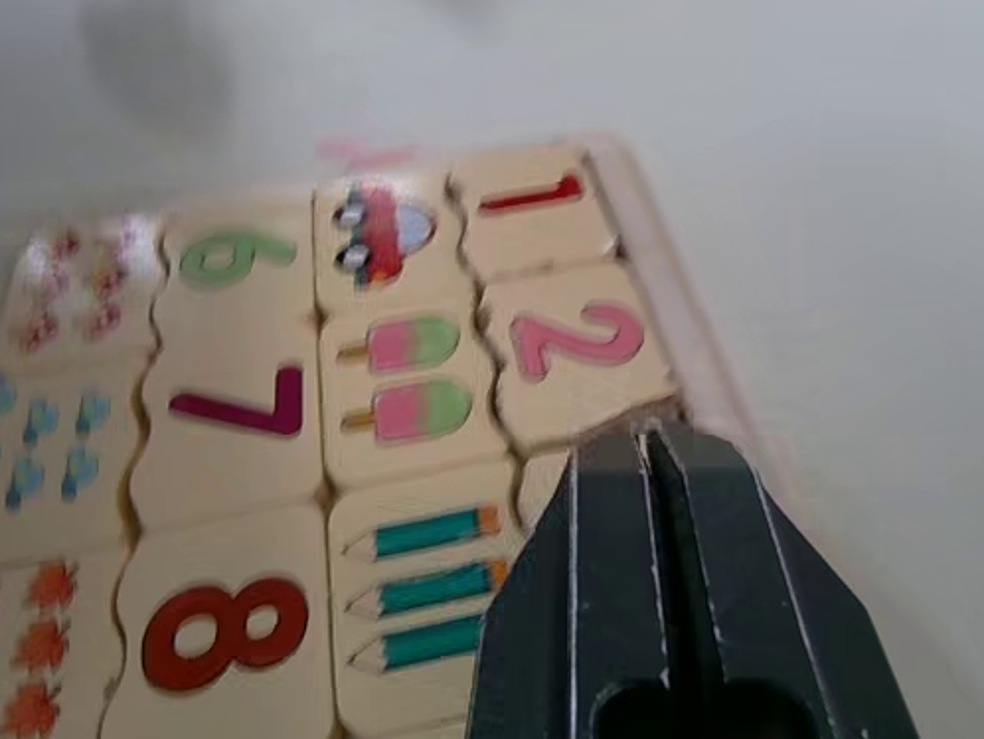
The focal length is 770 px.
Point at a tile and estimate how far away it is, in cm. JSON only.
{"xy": [222, 698], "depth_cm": 9.6}
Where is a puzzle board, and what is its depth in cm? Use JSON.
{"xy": [240, 506], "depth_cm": 11.2}
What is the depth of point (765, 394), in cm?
12.2
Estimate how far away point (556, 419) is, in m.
0.119
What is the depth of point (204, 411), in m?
0.122
